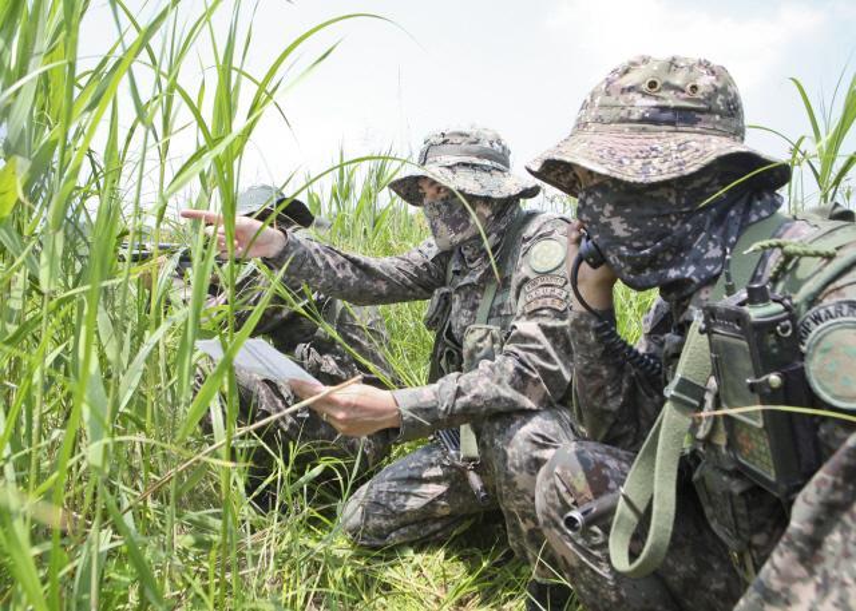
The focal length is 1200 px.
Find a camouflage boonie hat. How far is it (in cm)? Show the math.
Position in the image: (656, 126)
Endpoints: (527, 166), (741, 115)
Apparent size = sqrt((741 - 527)^2 + (166 - 115)^2) = 220 px
True size ≈ 33.0 cm
Distance from the camera = focal length * true size / apparent size = 1200 * 33.0 / 220 = 180.0 cm
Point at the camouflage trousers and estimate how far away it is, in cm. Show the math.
Position in the image: (450, 495)
Endpoints: (345, 527), (570, 439)
Apparent size = sqrt((570 - 345)^2 + (527 - 439)^2) = 242 px
True size ≈ 48.1 cm
Distance from the camera = focal length * true size / apparent size = 1200 * 48.1 / 242 = 238.5 cm
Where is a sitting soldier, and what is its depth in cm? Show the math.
Position in the image: (471, 346)
Endpoints: (439, 134), (535, 607)
Apparent size = sqrt((535 - 439)^2 + (607 - 134)^2) = 483 px
True size ≈ 96.6 cm
Distance from the camera = focal length * true size / apparent size = 1200 * 96.6 / 483 = 240.0 cm
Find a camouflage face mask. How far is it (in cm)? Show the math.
Position in the image: (672, 226)
Endpoints: (591, 237), (779, 205)
Apparent size = sqrt((779 - 591)^2 + (237 - 205)^2) = 191 px
True size ≈ 28.2 cm
Distance from the camera = focal length * true size / apparent size = 1200 * 28.2 / 191 = 177.2 cm
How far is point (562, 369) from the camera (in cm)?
222.7
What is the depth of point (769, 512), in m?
1.615
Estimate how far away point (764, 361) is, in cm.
148.0
